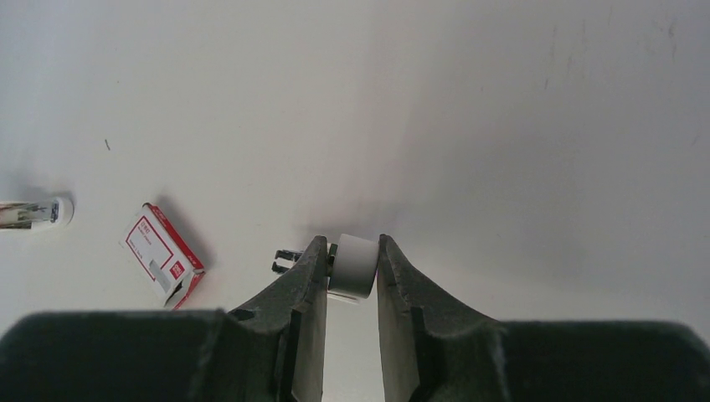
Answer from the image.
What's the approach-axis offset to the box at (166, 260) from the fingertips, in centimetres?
Roughly 4.6 centimetres.
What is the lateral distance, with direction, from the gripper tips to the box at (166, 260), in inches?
Estimate: 5.2 inches left.
